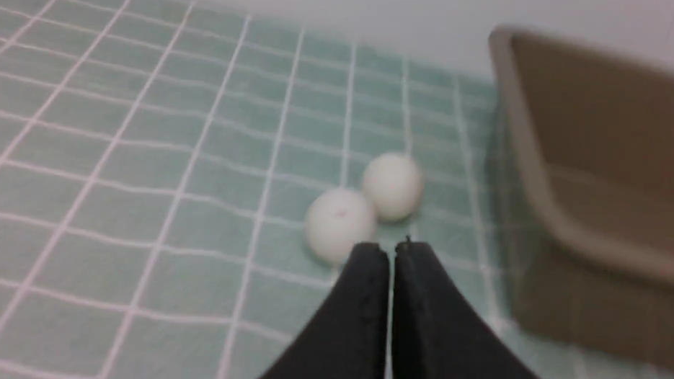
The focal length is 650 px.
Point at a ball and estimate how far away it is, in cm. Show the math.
Pixel: (394, 179)
Endpoints: (376, 158), (412, 213)
Apparent size = √((412 − 376)² + (213 − 158)²) = 66 px
Real size ≈ 4.0 cm
Depth = focal length × real size ÷ apparent size = 650 × 4.0 ÷ 66 = 39.4 cm
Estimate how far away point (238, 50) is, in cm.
52.0
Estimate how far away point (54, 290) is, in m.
0.294
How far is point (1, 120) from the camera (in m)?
0.377
